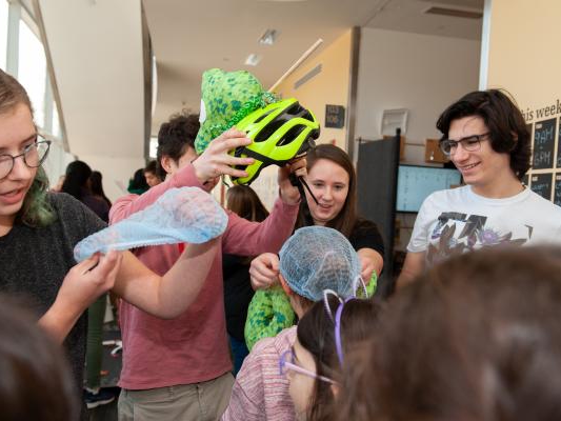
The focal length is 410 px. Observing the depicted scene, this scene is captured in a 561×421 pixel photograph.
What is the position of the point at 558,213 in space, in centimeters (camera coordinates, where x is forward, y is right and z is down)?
(144, 97, 1)

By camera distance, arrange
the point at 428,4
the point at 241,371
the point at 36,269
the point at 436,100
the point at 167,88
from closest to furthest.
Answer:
the point at 36,269
the point at 241,371
the point at 428,4
the point at 436,100
the point at 167,88

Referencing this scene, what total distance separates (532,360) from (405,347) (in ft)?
0.38

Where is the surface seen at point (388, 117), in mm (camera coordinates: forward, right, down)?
(5662, 1484, -1276)

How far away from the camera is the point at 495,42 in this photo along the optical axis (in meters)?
2.65

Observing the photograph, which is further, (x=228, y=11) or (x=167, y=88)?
(x=167, y=88)

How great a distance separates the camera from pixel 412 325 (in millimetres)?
450

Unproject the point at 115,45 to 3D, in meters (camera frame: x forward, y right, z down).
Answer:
(5.91, -2.37, -2.36)

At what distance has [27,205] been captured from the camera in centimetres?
104

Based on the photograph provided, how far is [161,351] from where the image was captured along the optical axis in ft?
4.45

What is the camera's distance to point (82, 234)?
112 cm

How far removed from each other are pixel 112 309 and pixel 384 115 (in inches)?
169

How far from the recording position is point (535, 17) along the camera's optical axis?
7.61 feet

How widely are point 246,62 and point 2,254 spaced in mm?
6993

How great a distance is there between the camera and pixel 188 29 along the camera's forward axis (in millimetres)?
5964

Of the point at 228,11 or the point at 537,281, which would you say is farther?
the point at 228,11

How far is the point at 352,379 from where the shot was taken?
0.63m

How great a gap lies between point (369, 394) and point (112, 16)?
6.13 meters

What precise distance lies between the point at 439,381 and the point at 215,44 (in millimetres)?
6849

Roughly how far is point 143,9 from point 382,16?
311cm

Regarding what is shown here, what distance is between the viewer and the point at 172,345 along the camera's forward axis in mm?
1377

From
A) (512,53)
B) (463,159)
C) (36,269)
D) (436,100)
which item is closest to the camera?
(36,269)

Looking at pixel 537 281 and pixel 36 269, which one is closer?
pixel 537 281
